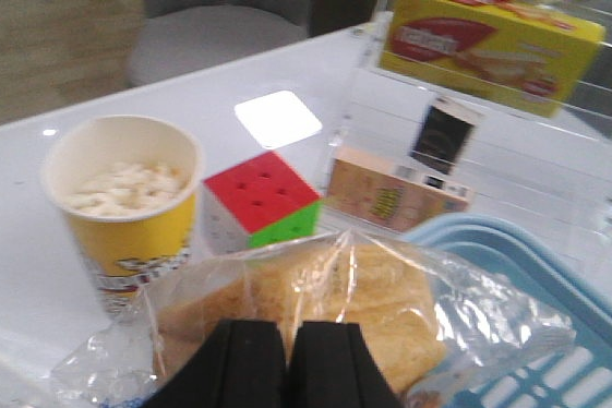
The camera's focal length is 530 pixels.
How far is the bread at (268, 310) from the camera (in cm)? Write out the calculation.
Physical size ≈ 7.7 cm
Edge pixels: (165, 306), (436, 319)
Apparent size = √((436 − 165)² + (319 − 306)²) = 271 px
Depth = focal length × physical size ÷ apparent size = 530 × 7.7 ÷ 271 = 15.1 cm
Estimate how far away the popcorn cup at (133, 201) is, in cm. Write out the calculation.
Physical size ≈ 11.0 cm
Edge pixels: (72, 232), (202, 167)
Apparent size = √((202 − 72)² + (232 − 167)²) = 145 px
Depth = focal length × physical size ÷ apparent size = 530 × 11.0 ÷ 145 = 40.2 cm
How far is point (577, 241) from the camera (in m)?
0.659
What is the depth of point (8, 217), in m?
0.605
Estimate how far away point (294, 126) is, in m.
0.754
